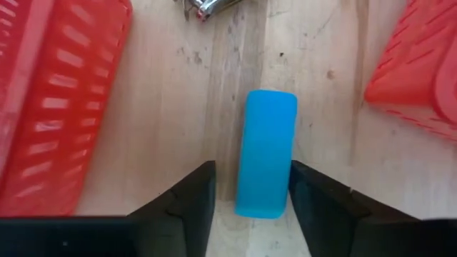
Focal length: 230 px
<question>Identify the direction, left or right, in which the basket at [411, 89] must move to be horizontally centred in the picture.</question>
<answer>left</answer>
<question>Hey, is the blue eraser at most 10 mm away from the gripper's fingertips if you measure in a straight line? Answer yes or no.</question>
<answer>No.</answer>
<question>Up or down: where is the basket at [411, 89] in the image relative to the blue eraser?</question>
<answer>up</answer>
